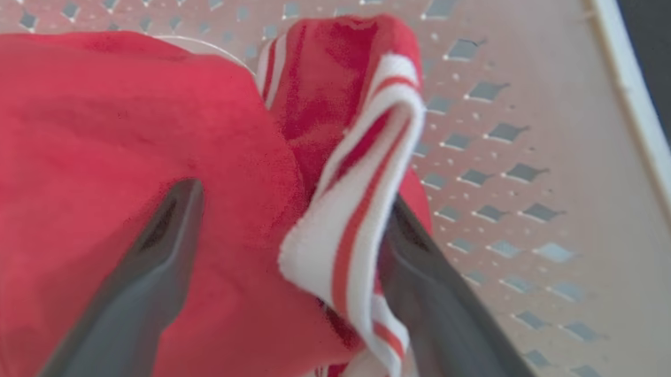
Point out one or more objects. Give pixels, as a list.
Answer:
- clothing (88, 149)

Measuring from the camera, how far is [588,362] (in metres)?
0.13

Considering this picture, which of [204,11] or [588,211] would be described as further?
[204,11]

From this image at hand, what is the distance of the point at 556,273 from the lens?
12.9cm

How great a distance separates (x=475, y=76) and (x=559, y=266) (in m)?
0.06

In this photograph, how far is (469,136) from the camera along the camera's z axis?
125 millimetres

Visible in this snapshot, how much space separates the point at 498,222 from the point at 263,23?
0.320ft

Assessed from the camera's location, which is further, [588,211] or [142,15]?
[142,15]

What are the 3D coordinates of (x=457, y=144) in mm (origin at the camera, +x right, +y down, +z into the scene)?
(35, -13, 129)

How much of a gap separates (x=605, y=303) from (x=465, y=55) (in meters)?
0.08

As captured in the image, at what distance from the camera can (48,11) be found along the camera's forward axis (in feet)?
0.38

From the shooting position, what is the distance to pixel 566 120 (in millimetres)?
103

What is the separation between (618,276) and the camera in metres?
0.12

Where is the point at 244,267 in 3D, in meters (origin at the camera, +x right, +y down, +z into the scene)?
(-0.022, 0.019, 0.105)

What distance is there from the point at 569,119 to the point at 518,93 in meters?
0.01

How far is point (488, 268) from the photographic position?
5.78 inches

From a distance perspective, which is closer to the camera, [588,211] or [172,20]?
[588,211]

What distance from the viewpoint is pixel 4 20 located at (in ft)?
0.36
